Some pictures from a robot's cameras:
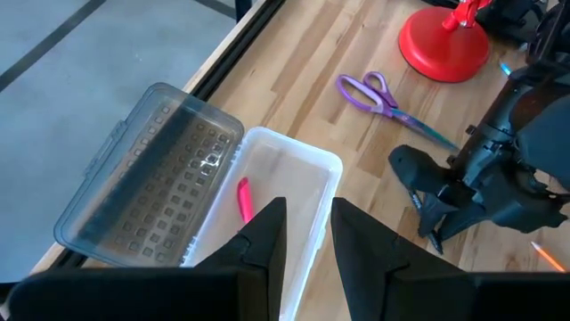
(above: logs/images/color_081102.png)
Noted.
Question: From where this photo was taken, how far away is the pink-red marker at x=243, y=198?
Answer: 37.2 centimetres

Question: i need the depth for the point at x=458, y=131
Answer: 44.4 centimetres

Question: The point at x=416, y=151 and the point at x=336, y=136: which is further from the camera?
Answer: the point at x=336, y=136

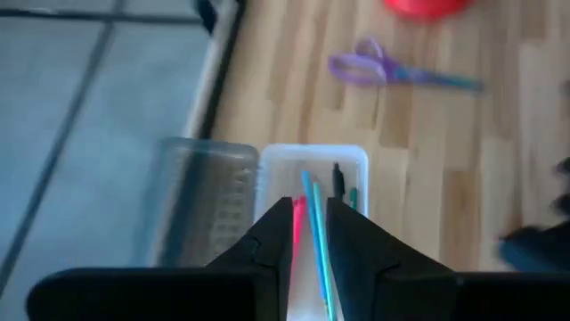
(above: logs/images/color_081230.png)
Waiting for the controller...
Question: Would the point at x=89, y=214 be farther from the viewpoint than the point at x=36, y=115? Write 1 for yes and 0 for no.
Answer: 0

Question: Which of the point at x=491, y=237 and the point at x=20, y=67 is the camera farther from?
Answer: the point at x=20, y=67

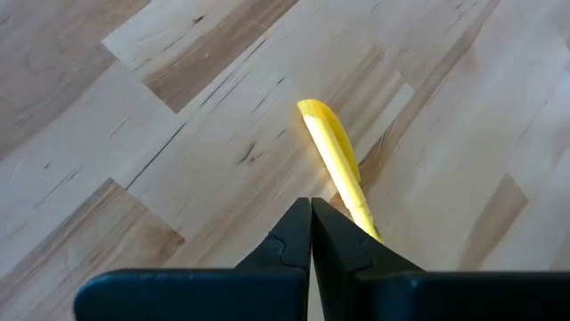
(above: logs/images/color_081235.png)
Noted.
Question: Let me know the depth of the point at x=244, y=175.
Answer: 14.4 centimetres

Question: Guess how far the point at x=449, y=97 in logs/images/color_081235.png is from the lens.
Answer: 19.1 centimetres

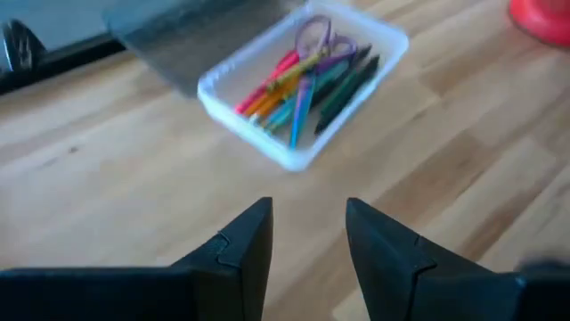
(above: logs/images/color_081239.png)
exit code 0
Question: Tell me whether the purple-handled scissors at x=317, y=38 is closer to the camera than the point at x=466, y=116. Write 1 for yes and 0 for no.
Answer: 0

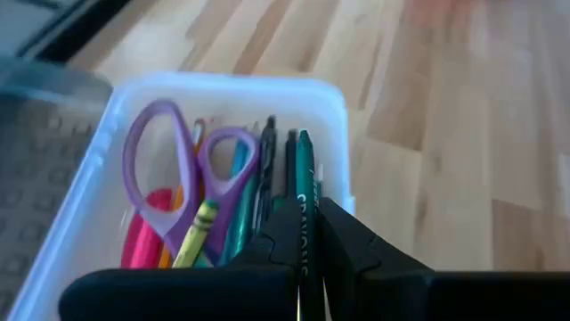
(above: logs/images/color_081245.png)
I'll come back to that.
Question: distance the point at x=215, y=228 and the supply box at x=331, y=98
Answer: 12.7 centimetres

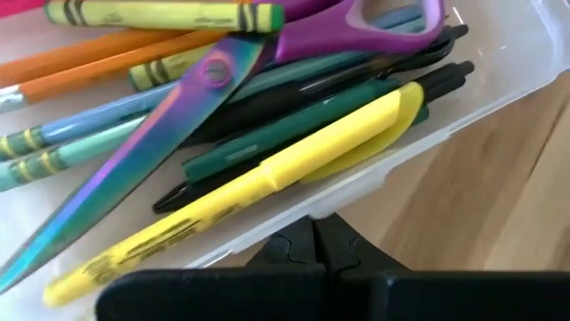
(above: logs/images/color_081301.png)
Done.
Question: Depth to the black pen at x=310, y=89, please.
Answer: 11.3 centimetres

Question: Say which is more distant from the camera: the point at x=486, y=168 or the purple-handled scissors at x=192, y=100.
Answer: the point at x=486, y=168

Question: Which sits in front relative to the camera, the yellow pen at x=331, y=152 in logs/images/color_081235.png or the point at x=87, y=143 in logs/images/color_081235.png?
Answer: the point at x=87, y=143 in logs/images/color_081235.png

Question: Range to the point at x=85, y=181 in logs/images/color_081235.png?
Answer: 12.0 centimetres

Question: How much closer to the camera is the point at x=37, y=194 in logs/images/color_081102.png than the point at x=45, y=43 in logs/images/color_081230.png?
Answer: 64.7 centimetres

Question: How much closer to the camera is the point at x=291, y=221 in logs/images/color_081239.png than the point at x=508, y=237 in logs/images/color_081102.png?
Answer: 14.2 centimetres

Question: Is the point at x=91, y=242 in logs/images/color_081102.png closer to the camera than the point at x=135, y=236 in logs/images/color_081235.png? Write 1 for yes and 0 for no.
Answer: 0

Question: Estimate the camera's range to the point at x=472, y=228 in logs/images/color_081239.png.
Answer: 24.3 centimetres

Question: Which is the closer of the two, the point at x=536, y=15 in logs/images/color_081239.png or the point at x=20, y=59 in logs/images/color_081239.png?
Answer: the point at x=20, y=59 in logs/images/color_081239.png

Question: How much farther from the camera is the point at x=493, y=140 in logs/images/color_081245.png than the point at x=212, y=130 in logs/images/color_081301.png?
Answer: 9.5 centimetres

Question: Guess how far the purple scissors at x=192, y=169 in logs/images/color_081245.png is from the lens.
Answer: 16.1 centimetres

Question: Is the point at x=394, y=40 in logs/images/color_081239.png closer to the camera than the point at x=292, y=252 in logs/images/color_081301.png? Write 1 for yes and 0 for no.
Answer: 0

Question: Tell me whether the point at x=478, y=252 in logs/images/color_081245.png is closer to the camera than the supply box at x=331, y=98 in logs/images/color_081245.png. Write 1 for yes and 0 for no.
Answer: 1

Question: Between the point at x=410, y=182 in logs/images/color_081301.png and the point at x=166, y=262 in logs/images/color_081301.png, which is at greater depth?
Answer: the point at x=410, y=182 in logs/images/color_081301.png

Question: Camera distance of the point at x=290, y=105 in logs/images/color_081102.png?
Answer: 44.1 centimetres

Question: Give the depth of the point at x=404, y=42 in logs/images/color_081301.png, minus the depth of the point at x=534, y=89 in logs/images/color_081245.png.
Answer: -11.1 centimetres

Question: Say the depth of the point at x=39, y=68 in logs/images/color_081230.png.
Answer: 184.1 centimetres

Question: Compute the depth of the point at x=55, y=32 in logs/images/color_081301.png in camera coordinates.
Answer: 11.7 centimetres

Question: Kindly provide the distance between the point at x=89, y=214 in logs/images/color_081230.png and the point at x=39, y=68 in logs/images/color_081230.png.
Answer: 112.9 centimetres

